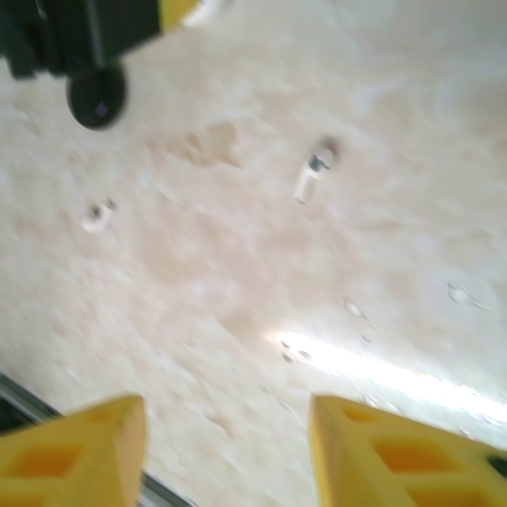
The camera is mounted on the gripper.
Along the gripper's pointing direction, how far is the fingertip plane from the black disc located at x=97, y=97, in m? 0.237 metres
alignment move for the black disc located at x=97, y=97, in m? 0.088 metres left and 0.048 metres up
